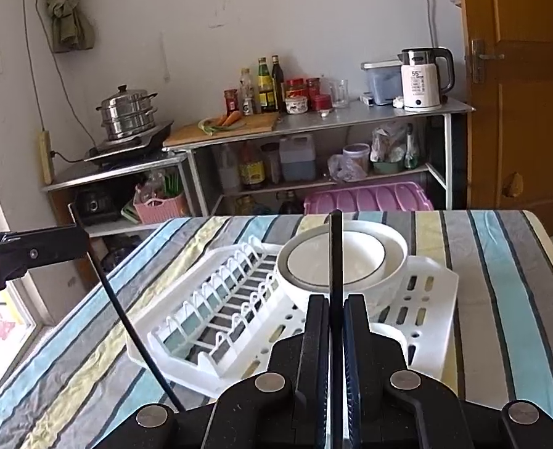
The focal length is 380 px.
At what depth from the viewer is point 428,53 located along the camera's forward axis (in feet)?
3.927

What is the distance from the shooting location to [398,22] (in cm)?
152.2

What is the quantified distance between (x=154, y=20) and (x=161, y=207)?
94.5 cm

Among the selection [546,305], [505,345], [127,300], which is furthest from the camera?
[127,300]

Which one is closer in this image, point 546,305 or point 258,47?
point 546,305

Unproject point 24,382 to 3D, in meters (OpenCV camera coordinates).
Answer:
(-0.367, 0.223, 0.420)

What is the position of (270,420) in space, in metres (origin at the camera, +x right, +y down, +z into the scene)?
(-0.002, 0.041, 0.072)

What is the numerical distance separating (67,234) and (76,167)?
1687 millimetres

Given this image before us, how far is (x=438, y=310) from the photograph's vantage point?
1.335ft

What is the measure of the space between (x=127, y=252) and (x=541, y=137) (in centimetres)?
200.6

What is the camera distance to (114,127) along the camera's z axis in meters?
1.512

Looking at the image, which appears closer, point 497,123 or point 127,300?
point 127,300

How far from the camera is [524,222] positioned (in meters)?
0.544

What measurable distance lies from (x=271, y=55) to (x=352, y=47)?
38.0cm

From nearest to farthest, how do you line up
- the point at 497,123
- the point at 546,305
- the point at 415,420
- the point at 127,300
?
the point at 415,420, the point at 546,305, the point at 127,300, the point at 497,123

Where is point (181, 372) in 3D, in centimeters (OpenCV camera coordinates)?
(-11.2, 16.7, 40.1)

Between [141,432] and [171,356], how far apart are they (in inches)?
15.44

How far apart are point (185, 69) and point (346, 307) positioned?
184.0 centimetres

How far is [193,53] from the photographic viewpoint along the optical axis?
1675mm

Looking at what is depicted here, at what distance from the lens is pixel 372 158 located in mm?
1683

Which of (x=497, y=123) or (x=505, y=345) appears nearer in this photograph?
(x=505, y=345)

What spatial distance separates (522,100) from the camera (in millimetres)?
1290

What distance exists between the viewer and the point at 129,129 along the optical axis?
4.980 ft
